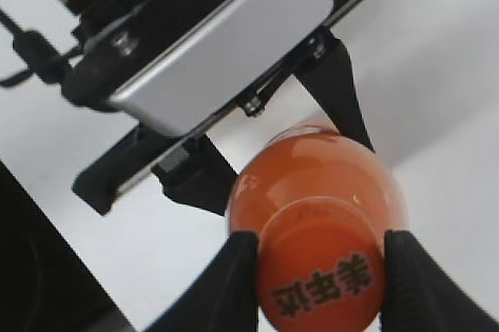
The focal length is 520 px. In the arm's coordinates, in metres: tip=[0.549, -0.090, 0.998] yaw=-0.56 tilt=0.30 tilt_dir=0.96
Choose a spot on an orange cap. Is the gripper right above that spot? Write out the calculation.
Orange cap: at (320, 289)
Going straight down, the gripper lands at: (322, 272)
Offset right in the picture ≈ -0.001 m
Offset up in the picture ≈ -0.001 m
Picture right, in the arm's axes = (cos(yaw), sin(yaw)) = (cos(-0.56), sin(-0.56)) = (0.847, -0.531)
Picture up, in the arm's axes = (-sin(yaw), cos(yaw)) = (0.531, 0.847)
Move = offset right × picture right + offset up × picture up = -0.001 × (0.847, -0.531) + (-0.001) × (0.531, 0.847) = (-0.001, 0.000) m
New position = tip + move = (0.549, -0.090) + (-0.001, 0.000) = (0.548, -0.090) m
Length of the move = √((-0.001)² + 0.000²) = 0.001 m
Lined up (within 0.02 m)? 0.001 < 0.02, so yes
